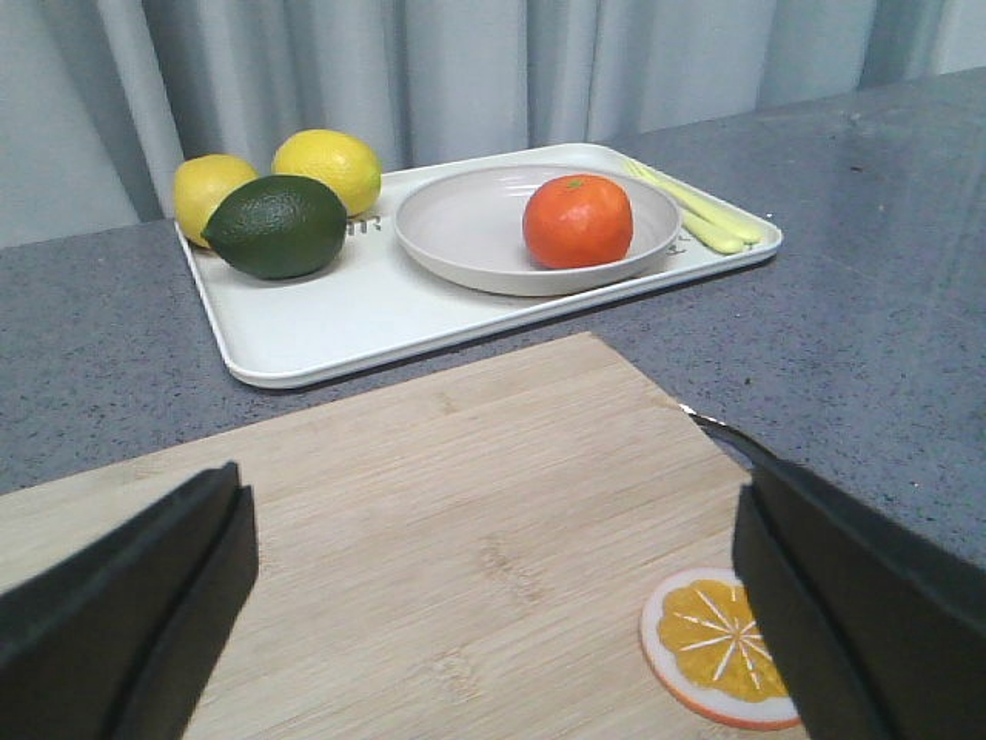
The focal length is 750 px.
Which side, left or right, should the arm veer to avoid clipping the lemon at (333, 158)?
right

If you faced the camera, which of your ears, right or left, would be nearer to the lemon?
right

